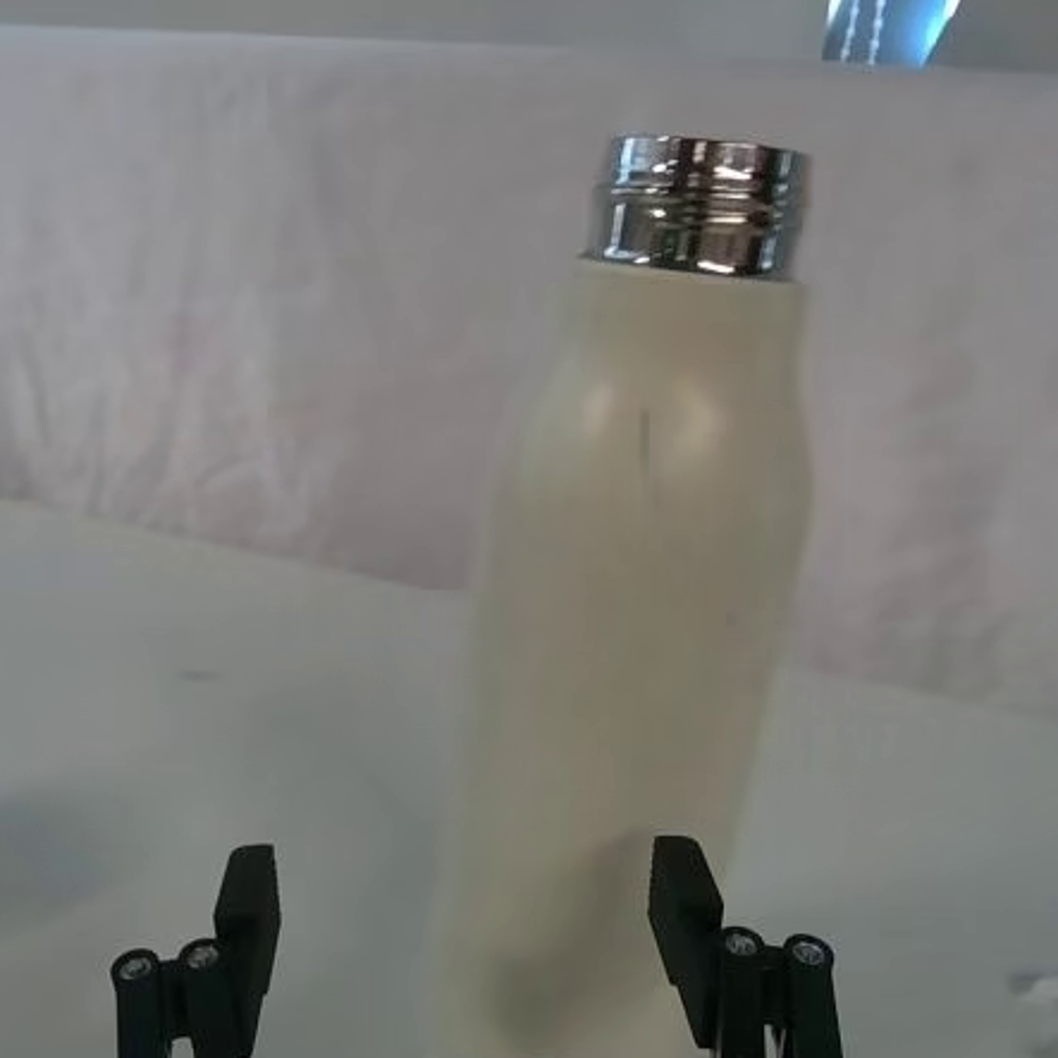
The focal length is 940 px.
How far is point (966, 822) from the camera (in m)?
0.38
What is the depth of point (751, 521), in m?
0.17
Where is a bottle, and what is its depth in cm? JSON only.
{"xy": [646, 526], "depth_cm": 16.8}
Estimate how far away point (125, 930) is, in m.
0.28
